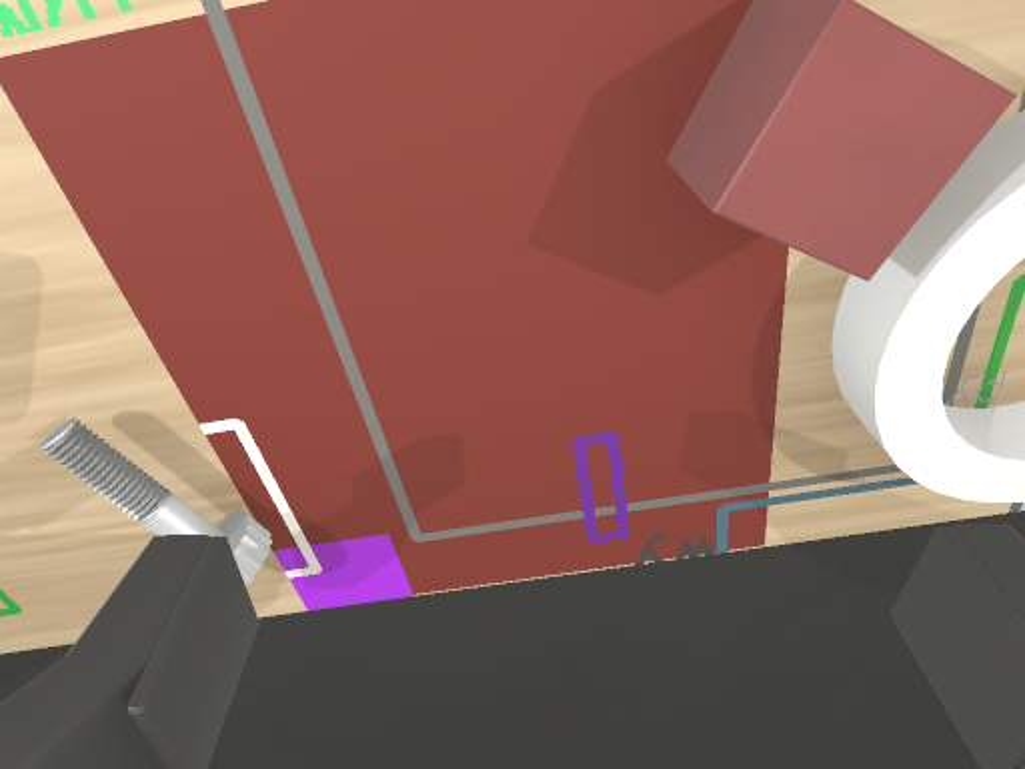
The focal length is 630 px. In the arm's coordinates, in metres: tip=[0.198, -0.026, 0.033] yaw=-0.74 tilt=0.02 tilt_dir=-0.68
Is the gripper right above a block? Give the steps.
Block: pixel (831, 129)
Going straight down, the gripper lands at: (538, 300)
Error right in the image ~ 0.048 m
Error up in the image ~ 0.051 m
Image right, in the arm's axes = (cos(yaw), sin(yaw)) = (cos(-0.74), sin(-0.74)) = (0.738, -0.674)
Image up, in the arm's axes = (-sin(yaw), cos(yaw)) = (0.674, 0.738)
Move = error right * image right + error up * image up = 0.048 * (0.738, -0.674) + 0.051 * (0.674, 0.738) = (0.070, 0.005) m
Target = tip + move = (0.198, -0.026) + (0.070, 0.005) = (0.268, -0.021) m
Distance to move = sqrt(0.070**2 + 0.005**2) = 0.070 m
Lined up (within 0.02 m)? 0.070 >= 0.02, so no
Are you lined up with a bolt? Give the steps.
Bolt: pixel (151, 495)
Going straight down, the gripper lands at: (538, 300)
Error right in the image ~ -0.112 m
Error up in the image ~ -0.051 m
Image right, in the arm's axes = (cos(yaw), sin(yaw)) = (cos(-0.74), sin(-0.74)) = (0.738, -0.674)
Image up, in the arm's axes = (-sin(yaw), cos(yaw)) = (0.674, 0.738)
Move = error right * image right + error up * image up = -0.112 * (0.738, -0.674) + (-0.051) * (0.674, 0.738) = (-0.117, 0.038) m
Target = tip + move = (0.198, -0.026) + (-0.117, 0.038) = (0.081, 0.012) m
Distance to move = sqrt((-0.117)**2 + 0.038**2) = 0.123 m
Lined up (within 0.02 m)? 0.123 >= 0.02, so no
